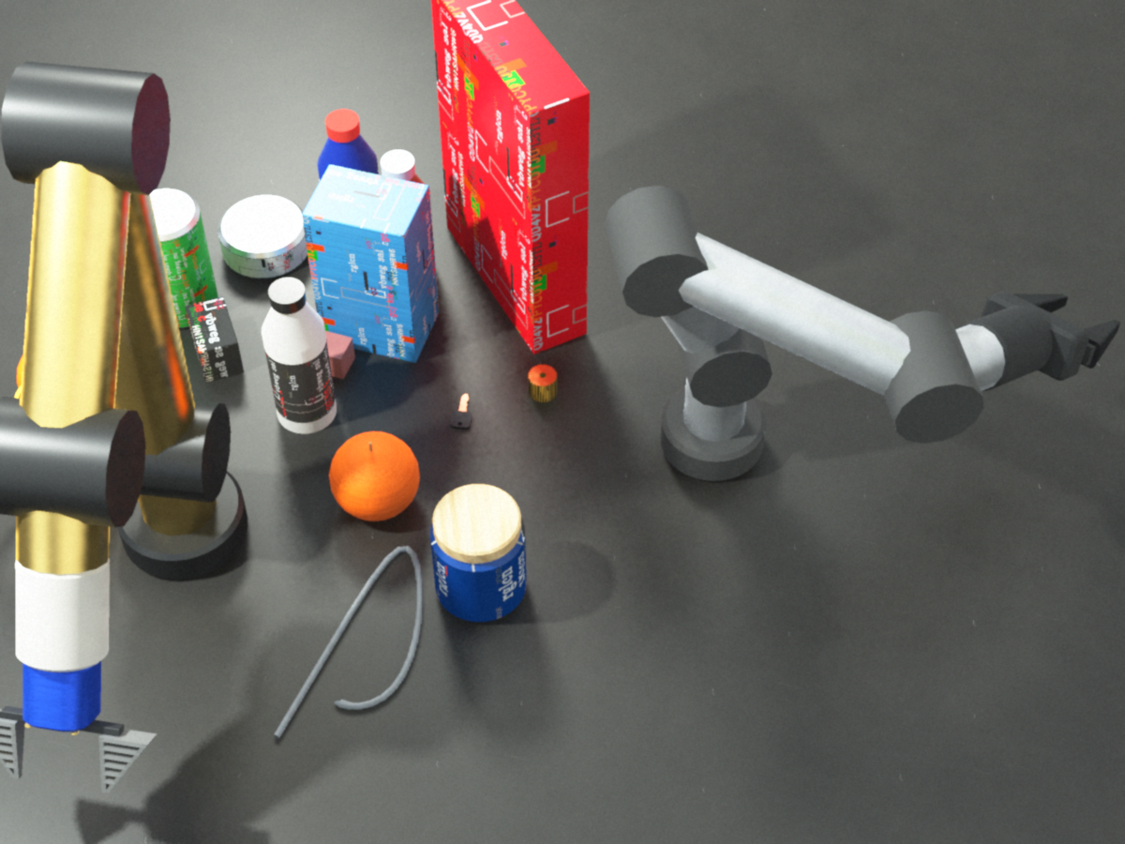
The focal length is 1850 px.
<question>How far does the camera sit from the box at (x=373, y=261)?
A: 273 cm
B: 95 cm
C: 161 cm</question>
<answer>C</answer>
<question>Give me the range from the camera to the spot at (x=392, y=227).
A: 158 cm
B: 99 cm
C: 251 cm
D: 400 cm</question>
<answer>A</answer>
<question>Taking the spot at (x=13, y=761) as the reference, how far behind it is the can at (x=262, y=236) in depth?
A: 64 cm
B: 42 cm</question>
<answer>B</answer>
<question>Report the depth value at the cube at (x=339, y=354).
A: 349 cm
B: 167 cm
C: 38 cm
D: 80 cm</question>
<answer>B</answer>
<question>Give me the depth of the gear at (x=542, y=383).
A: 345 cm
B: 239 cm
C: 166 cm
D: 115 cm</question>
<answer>C</answer>
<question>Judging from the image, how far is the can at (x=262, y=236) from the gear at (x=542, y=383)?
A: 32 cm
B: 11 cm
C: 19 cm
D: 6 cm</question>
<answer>A</answer>
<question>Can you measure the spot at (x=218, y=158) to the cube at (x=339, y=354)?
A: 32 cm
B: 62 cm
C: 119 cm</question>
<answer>A</answer>
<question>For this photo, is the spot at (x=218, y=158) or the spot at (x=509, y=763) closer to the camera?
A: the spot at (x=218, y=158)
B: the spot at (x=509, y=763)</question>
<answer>B</answer>
